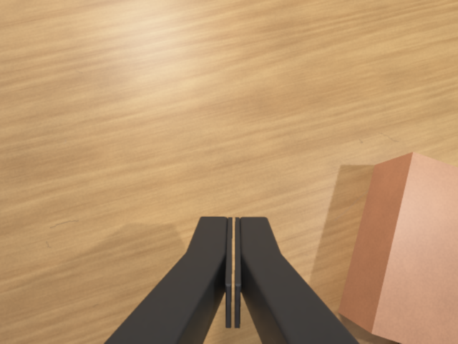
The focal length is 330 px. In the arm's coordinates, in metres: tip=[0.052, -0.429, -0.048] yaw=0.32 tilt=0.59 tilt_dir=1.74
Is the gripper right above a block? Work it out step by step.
Block: at (407, 254)
Spot straight below the gripper: (224, 232)
Error right in the picture ≈ 0.064 m
Error up in the picture ≈ -0.007 m
Picture right, in the arm's axes = (cos(yaw), sin(yaw)) = (cos(0.32), sin(0.32)) = (0.949, 0.315)
Picture up, in the arm's axes = (-sin(yaw), cos(yaw)) = (-0.315, 0.949)
Move = error right × picture right + error up × picture up = 0.064 × (0.949, 0.315) + (-0.007) × (-0.315, 0.949) = (0.063, 0.014) m
New position = tip + move = (0.052, -0.429) + (0.063, 0.014) = (0.115, -0.415) m
Distance to move = √(0.063² + 0.014²) = 0.065 m
Lined up (within 0.02 m)? 0.065 ≥ 0.02, so no
